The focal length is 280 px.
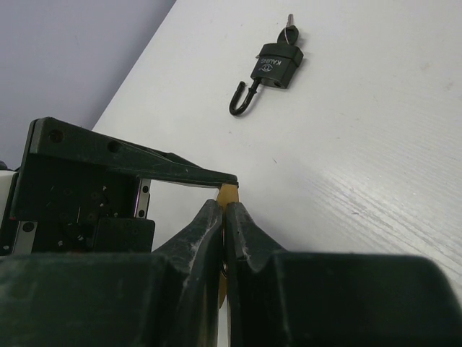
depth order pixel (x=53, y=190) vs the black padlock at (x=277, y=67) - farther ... black padlock at (x=277, y=67)
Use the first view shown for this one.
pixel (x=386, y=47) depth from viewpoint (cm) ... 29.5
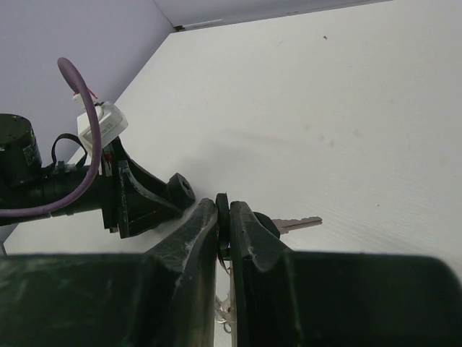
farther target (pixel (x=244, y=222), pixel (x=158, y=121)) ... pixel (x=158, y=121)
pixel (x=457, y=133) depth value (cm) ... 27.2
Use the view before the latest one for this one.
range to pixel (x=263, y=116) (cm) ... 36.5
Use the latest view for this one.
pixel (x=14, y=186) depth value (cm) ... 28.5
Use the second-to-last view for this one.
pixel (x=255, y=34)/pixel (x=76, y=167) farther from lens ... pixel (x=255, y=34)
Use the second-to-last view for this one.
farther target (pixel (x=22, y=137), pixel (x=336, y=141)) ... pixel (x=22, y=137)
